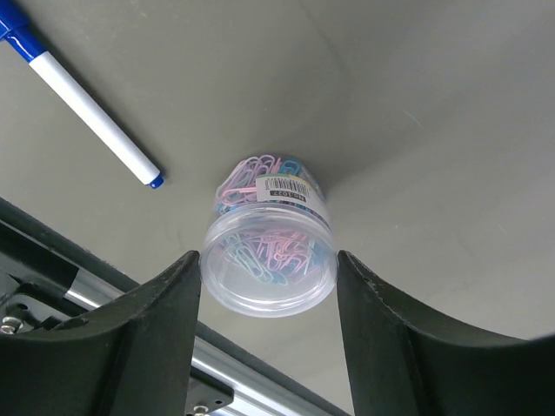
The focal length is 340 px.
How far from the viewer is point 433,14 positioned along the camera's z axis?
0.438ft

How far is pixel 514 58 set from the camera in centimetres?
14.3

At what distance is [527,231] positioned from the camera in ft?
0.660

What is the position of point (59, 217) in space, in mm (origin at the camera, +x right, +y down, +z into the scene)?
(-124, 5, 192)

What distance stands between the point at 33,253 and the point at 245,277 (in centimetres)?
16.1

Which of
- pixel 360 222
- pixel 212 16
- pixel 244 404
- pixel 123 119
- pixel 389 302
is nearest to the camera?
pixel 389 302

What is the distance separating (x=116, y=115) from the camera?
15.7 centimetres

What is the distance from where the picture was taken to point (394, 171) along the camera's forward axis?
0.579ft

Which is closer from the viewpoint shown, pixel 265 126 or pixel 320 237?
pixel 320 237

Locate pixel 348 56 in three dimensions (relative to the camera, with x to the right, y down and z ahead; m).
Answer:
(0.030, -0.064, 0.143)

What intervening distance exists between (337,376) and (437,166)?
0.712ft

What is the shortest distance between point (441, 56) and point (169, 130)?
12.5 centimetres

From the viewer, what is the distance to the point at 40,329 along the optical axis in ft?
0.749

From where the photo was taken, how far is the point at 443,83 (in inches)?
5.88

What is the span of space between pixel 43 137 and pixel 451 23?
18.9 centimetres

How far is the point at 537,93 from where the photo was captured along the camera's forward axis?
152 mm

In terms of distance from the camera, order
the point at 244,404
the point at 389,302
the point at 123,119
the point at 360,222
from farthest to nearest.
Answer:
the point at 244,404 → the point at 360,222 → the point at 123,119 → the point at 389,302

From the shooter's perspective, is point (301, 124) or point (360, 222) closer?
point (301, 124)

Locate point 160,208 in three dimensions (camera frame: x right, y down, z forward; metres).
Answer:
(-0.065, 0.000, 0.189)

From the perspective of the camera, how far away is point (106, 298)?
0.241 metres

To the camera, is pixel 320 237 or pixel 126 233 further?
pixel 126 233

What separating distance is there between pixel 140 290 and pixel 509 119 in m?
0.174
